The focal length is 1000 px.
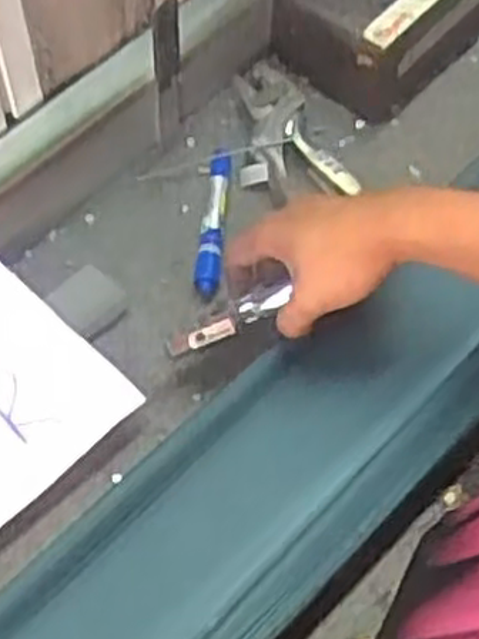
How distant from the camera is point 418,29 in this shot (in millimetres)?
837

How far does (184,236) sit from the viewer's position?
2.681 ft

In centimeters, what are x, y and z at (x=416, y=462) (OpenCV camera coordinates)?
(12.0, 9.7, 66.2)

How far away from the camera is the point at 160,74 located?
78.8 cm

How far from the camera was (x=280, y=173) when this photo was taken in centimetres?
82.4

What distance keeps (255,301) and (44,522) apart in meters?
0.21

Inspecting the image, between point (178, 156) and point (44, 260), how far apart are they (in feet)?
0.47

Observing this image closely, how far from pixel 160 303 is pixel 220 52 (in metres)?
0.23

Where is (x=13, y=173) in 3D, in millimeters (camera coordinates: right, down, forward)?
(-164, -104, 752)

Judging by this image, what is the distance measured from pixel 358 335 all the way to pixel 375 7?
0.961 ft

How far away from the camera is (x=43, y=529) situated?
66.6cm

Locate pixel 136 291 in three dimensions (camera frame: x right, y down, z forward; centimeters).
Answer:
(-7.8, -2.0, 76.8)

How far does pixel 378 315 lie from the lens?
730 mm

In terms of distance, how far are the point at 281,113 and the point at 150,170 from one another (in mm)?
117

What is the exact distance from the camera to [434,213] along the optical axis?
2.031 ft

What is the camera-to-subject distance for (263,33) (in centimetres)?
86.3

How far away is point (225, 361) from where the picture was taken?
0.73 metres

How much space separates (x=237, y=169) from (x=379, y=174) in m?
0.12
